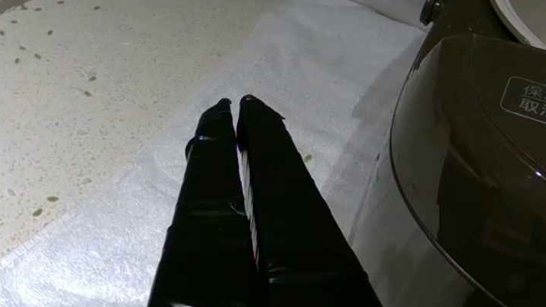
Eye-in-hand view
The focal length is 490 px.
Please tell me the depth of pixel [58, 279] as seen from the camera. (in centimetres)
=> 31.9 centimetres
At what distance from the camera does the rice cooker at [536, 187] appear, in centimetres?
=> 15.5 centimetres
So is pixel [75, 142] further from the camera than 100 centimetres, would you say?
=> no
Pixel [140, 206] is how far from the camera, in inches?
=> 14.5 inches
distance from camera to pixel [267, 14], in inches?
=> 22.4 inches
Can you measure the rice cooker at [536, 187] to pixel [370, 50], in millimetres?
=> 388 millimetres
